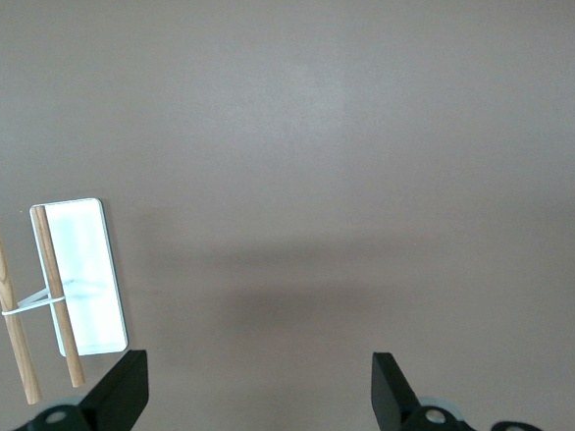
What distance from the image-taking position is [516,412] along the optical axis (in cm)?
58.9

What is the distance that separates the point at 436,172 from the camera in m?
0.540

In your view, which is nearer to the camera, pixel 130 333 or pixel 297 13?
pixel 297 13

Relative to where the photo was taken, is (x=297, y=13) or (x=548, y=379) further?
(x=548, y=379)

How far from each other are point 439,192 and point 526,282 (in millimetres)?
190

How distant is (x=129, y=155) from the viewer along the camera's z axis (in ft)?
1.798

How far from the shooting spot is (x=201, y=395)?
600 mm

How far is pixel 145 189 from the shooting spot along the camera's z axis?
0.555m

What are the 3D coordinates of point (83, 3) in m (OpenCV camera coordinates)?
(-0.281, -0.293, 0.519)

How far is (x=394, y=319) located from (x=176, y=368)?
348 mm

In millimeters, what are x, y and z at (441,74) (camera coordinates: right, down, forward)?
(211, -194, 521)

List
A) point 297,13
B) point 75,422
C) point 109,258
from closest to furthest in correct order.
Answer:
1. point 75,422
2. point 297,13
3. point 109,258

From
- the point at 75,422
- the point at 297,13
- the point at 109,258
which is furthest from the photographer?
the point at 109,258

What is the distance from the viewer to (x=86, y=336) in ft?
1.927

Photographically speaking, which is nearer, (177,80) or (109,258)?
(177,80)

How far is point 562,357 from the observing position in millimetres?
575

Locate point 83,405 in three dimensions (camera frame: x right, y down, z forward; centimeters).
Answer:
(-6.1, 5.7, 11.3)

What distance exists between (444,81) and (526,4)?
143 millimetres

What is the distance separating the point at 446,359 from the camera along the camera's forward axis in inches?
22.83

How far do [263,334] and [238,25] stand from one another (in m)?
0.448

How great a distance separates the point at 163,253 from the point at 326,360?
0.976 feet

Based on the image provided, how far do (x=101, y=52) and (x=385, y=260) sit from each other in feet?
1.645

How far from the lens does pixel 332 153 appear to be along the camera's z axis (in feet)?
1.772
